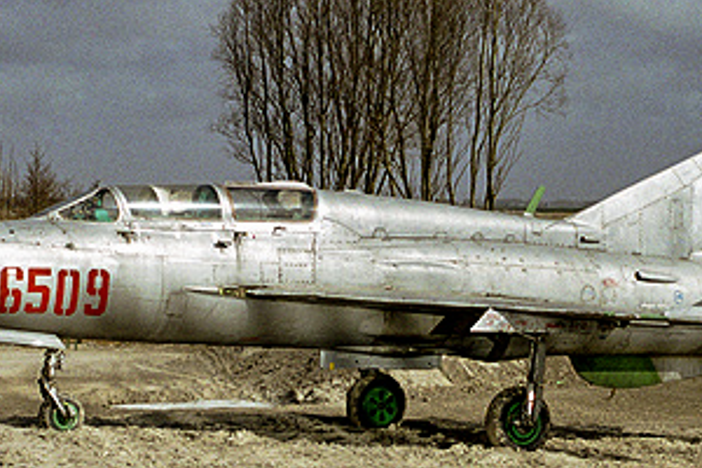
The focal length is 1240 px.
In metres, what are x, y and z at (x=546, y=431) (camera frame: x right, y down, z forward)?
(2.34, 2.37, 14.82)

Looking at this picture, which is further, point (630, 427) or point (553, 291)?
point (630, 427)

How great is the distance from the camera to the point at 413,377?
81.8 feet

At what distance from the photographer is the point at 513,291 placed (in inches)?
573

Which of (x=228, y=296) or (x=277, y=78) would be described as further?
(x=277, y=78)

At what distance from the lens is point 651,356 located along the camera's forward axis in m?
15.5

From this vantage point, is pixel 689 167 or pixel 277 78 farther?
pixel 277 78

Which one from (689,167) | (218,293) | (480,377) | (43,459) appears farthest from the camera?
(480,377)

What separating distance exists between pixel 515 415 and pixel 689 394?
429 inches

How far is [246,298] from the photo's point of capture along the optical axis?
1341 centimetres

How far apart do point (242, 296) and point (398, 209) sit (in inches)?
94.5

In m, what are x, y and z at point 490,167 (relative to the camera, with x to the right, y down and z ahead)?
(4.32, -2.07, 38.68)

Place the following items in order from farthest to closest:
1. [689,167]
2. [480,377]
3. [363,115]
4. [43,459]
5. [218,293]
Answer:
[363,115] → [480,377] → [689,167] → [218,293] → [43,459]

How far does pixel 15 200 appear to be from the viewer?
54.8 m

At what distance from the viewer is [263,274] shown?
44.4 feet

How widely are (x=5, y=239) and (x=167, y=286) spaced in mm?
1743

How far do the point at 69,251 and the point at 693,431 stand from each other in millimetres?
10026

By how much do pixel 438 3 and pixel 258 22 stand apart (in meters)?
5.92

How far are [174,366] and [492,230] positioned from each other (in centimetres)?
1443

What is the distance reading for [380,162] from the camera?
38.1m

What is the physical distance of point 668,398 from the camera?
23.7 meters

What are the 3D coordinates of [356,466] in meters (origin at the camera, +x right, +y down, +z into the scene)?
(0.05, 2.22, 11.75)

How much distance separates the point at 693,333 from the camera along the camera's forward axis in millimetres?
15273
